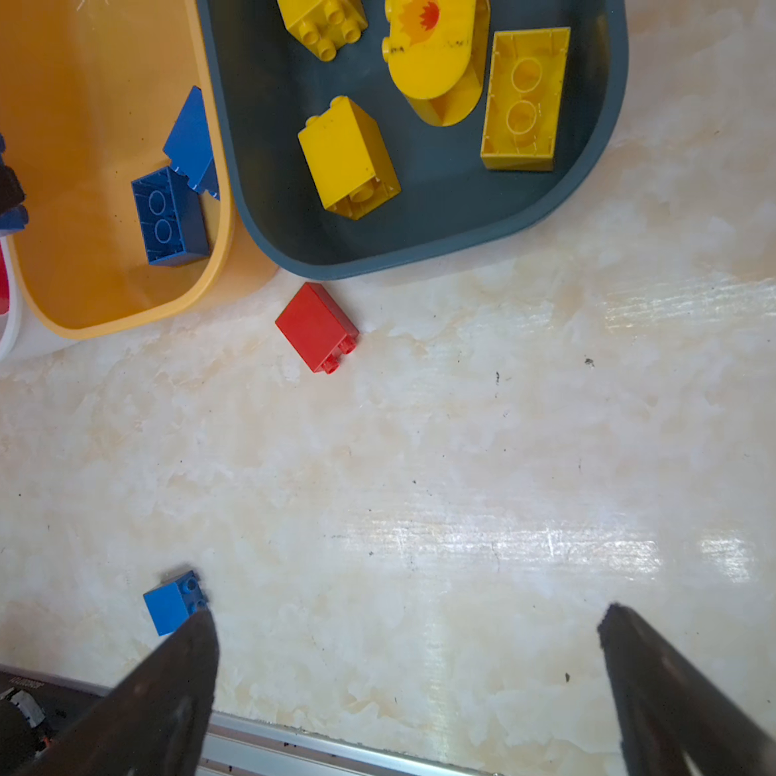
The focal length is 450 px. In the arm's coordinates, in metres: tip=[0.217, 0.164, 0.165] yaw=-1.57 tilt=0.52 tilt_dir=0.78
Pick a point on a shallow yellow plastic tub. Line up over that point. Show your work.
Shallow yellow plastic tub: at (87, 73)
Going straight down, the gripper lands at: (513, 451)
Gap right in the picture ≈ -0.289 m
Gap up in the picture ≈ 0.223 m
Picture right, in the arm's axes = (cos(yaw), sin(yaw)) = (cos(-1.57), sin(-1.57)) = (0.001, -1.000)
Picture up, in the arm's axes = (-sin(yaw), cos(yaw)) = (1.000, 0.001)
Move = gap right × picture right + gap up × picture up = -0.289 × (0.001, -1.000) + 0.223 × (1.000, 0.001) = (0.223, 0.289) m
New position = tip + move = (0.217, 0.164) + (0.223, 0.289) = (0.440, 0.453) m
Distance to move = √(0.223² + 0.289²) = 0.365 m
Lined up before moving (within 0.02 m)? 0.365 ≥ 0.02, so no
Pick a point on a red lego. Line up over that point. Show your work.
Red lego: at (313, 321)
Going straight down, the gripper lands at: (513, 451)
Gap right in the picture ≈ -0.111 m
Gap up in the picture ≈ 0.064 m
Picture right, in the arm's axes = (cos(yaw), sin(yaw)) = (cos(-1.57), sin(-1.57)) = (0.001, -1.000)
Picture up, in the arm's axes = (-sin(yaw), cos(yaw)) = (1.000, 0.001)
Move = gap right × picture right + gap up × picture up = -0.111 × (0.001, -1.000) + 0.064 × (1.000, 0.001) = (0.064, 0.111) m
New position = tip + move = (0.217, 0.164) + (0.064, 0.111) = (0.281, 0.275) m
Distance to move = √(0.064² + 0.111²) = 0.128 m
Lined up before moving (within 0.02 m)? 0.128 ≥ 0.02, so no
